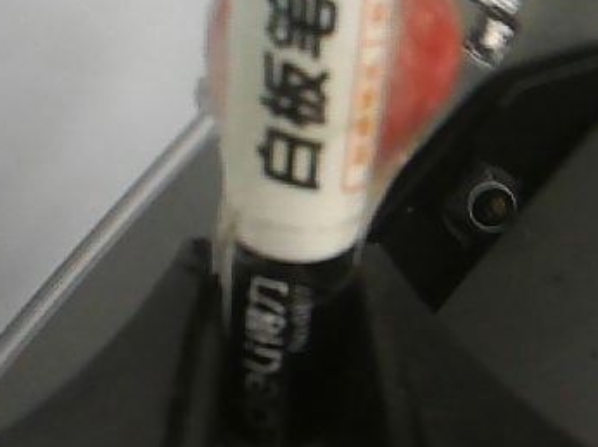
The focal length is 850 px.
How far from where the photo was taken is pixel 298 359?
0.102m

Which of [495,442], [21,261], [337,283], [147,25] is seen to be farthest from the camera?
[21,261]

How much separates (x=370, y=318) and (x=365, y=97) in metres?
0.027

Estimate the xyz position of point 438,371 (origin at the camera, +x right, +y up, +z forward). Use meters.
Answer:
(0.014, -0.015, 0.089)

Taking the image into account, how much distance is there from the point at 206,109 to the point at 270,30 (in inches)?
10.88

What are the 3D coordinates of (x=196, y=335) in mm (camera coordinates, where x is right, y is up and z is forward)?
(-11, -12, 96)

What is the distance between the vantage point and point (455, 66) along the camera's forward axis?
0.332ft

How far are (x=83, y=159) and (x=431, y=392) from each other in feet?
0.827

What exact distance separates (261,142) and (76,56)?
0.210 meters

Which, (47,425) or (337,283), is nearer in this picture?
(47,425)

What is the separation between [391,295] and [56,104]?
211 millimetres

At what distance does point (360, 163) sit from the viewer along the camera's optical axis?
0.089 metres

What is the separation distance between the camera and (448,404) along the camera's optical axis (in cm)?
8.3

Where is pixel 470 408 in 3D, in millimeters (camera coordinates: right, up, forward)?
(16, -17, 82)

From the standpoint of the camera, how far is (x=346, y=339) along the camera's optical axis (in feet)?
0.345

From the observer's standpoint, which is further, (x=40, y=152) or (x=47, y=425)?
(x=40, y=152)

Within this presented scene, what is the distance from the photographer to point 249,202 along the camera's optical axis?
0.091 meters

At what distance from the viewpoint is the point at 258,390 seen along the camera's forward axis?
105 millimetres

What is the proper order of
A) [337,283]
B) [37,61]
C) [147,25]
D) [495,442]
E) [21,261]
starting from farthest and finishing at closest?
[21,261]
[147,25]
[37,61]
[337,283]
[495,442]

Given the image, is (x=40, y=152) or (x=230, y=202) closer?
(x=230, y=202)

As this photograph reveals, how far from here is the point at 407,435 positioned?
0.079m

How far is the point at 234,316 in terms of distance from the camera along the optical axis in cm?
10.2
